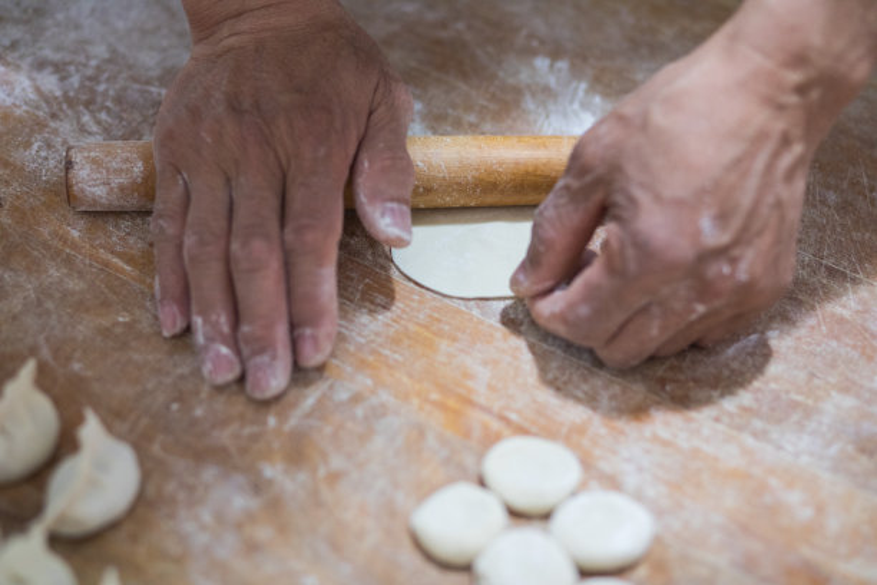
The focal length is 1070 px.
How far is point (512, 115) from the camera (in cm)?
48.8
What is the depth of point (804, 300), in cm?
40.7
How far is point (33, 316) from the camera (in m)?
0.380
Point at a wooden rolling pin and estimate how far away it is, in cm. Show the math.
Pixel: (430, 158)
Edges: (69, 179), (563, 167)
Span in the image = √((563 - 69)² + (179 - 167)²) = 494 px
Physical span ≈ 19.5 cm
Depth = focal length · physical span / span in the image = 1070 · 19.5 / 494 = 42.2 cm
